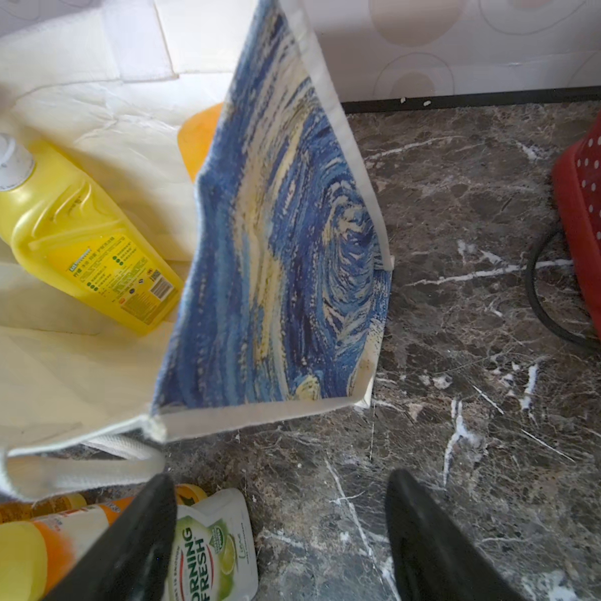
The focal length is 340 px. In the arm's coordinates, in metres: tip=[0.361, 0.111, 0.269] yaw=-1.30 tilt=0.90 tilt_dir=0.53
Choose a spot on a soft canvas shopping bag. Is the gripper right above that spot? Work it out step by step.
Soft canvas shopping bag: pixel (279, 235)
Spot straight below the gripper: (365, 462)
Offset right in the image ≈ -0.004 m
Offset up in the image ≈ 0.084 m
Image right, in the arm's axes = (cos(yaw), sin(yaw)) = (cos(-1.30), sin(-1.30)) = (0.267, -0.964)
Image up, in the arm's axes = (-sin(yaw), cos(yaw)) = (0.964, 0.267)
Move = offset right × image right + offset up × image up = -0.004 × (0.267, -0.964) + 0.084 × (0.964, 0.267) = (0.080, 0.026) m
New position = tip + move = (0.361, 0.111) + (0.080, 0.026) = (0.441, 0.137) m
Distance to move = √(0.080² + 0.026²) = 0.084 m
Lined up (within 0.02 m)? 0.084 ≥ 0.02, so no
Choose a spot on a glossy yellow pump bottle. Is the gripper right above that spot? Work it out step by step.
Glossy yellow pump bottle: pixel (70, 245)
Spot straight below the gripper: (365, 462)
Offset right in the image ≈ -0.216 m
Offset up in the image ≈ 0.159 m
Image right, in the arm's axes = (cos(yaw), sin(yaw)) = (cos(-1.30), sin(-1.30)) = (0.267, -0.964)
Image up, in the arm's axes = (-sin(yaw), cos(yaw)) = (0.964, 0.267)
Move = offset right × image right + offset up × image up = -0.216 × (0.267, -0.964) + 0.159 × (0.964, 0.267) = (0.096, 0.251) m
New position = tip + move = (0.361, 0.111) + (0.096, 0.251) = (0.457, 0.362) m
Distance to move = √(0.096² + 0.251²) = 0.269 m
Lined up (within 0.02 m)? 0.269 ≥ 0.02, so no
